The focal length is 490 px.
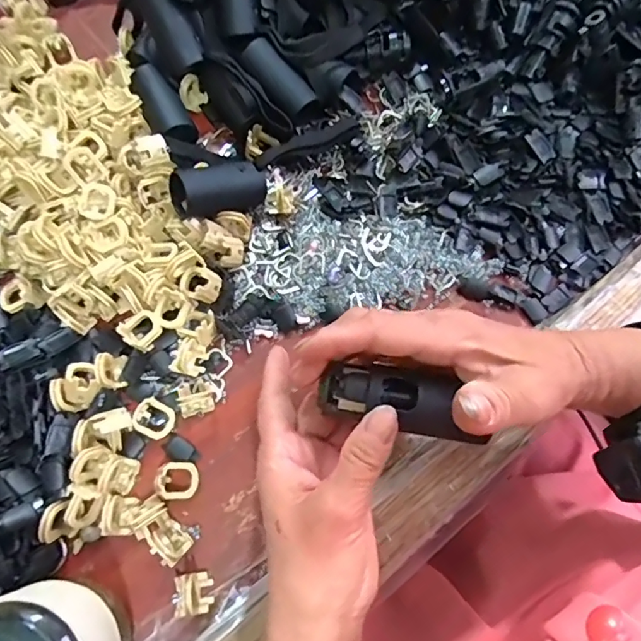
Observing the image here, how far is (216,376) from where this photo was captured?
1.068 ft

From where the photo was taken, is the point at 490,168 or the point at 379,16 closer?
the point at 490,168

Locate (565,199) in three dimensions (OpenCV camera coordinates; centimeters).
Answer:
(18.1, -9.0, 36.1)

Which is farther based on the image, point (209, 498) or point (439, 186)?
point (439, 186)

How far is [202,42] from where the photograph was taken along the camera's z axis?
368 millimetres

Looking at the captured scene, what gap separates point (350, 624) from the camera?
0.701 feet

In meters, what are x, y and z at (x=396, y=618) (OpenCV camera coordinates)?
(0.051, 0.200, 0.327)

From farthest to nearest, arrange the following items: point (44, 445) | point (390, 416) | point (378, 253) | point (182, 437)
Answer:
1. point (378, 253)
2. point (182, 437)
3. point (44, 445)
4. point (390, 416)

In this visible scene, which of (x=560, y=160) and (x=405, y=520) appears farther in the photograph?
(x=560, y=160)

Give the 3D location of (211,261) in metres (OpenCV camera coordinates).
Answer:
(-0.077, -0.042, 0.346)

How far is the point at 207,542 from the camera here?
0.30m

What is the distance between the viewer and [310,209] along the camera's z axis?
361mm

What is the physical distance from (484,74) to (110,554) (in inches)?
16.28

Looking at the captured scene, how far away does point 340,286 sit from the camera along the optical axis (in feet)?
1.11

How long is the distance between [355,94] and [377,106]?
24 mm

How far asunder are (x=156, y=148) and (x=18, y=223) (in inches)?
4.13

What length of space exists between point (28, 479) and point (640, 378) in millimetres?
333

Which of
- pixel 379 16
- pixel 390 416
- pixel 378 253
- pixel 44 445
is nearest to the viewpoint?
pixel 390 416

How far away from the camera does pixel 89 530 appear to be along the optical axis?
29.1 centimetres

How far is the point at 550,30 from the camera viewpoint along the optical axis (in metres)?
0.36

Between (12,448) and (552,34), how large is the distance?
46.0cm

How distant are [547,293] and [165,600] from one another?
0.32 metres

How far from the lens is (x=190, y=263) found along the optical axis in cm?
33.5
